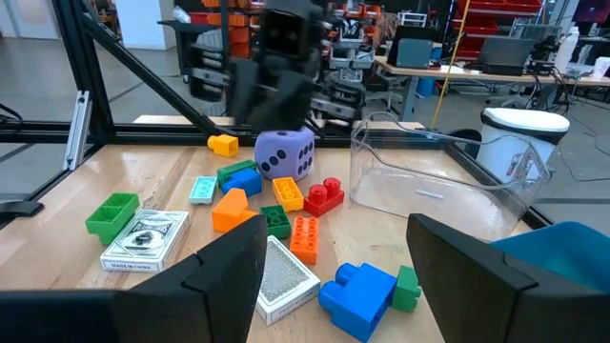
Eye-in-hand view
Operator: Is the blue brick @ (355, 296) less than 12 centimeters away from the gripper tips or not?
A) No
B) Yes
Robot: A)
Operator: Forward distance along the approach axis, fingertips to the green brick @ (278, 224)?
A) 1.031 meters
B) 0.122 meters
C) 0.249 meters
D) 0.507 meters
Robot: C)
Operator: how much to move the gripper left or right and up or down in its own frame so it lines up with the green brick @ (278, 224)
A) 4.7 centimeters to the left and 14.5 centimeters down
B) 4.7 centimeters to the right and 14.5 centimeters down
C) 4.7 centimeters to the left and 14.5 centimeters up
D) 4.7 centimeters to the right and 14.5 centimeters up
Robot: A)
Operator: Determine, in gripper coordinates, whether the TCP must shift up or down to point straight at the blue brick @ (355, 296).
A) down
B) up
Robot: A)
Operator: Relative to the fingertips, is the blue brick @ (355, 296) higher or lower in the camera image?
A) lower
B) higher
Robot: A)
